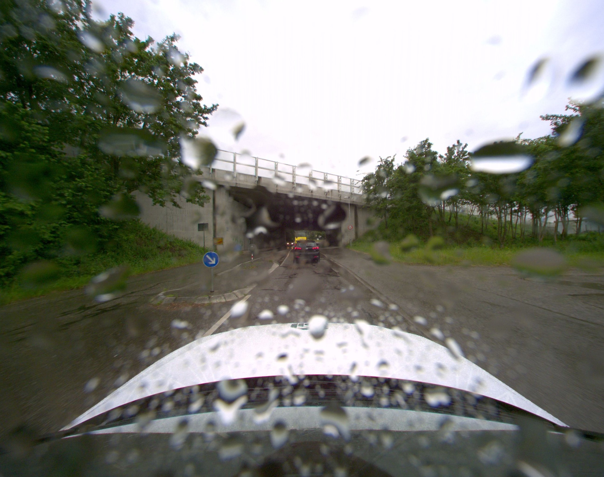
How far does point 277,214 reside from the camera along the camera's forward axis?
45620 millimetres

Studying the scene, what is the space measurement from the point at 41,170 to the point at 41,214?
2398mm

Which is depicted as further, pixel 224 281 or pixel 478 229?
pixel 478 229

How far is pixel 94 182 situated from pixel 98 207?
1.16m

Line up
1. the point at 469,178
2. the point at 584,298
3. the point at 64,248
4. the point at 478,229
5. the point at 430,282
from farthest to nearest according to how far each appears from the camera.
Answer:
1. the point at 478,229
2. the point at 469,178
3. the point at 64,248
4. the point at 430,282
5. the point at 584,298

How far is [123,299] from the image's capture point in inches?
237

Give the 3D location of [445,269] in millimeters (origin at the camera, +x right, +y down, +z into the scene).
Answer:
(6035, 1379, 9787)

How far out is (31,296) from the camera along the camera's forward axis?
6425mm

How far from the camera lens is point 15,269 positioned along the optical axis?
22.4 ft

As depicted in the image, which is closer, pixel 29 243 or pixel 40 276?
pixel 29 243

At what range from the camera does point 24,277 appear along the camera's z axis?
24.7ft

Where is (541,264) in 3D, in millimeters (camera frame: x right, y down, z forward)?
(10391, 1187, 9969)

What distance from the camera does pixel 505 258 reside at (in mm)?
10833

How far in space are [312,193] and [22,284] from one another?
26249mm

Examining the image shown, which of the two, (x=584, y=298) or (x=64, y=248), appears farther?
(x=64, y=248)

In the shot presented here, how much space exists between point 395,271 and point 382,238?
2286 cm

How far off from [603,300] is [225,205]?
86.5ft

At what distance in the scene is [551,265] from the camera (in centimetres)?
960

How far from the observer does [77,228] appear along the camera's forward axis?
346 inches

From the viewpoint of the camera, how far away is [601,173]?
12266 millimetres

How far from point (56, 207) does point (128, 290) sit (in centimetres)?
430

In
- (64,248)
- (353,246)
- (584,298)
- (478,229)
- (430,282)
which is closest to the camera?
(584,298)

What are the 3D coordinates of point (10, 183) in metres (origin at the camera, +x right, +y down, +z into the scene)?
(-9.65, -1.74, 7.39)
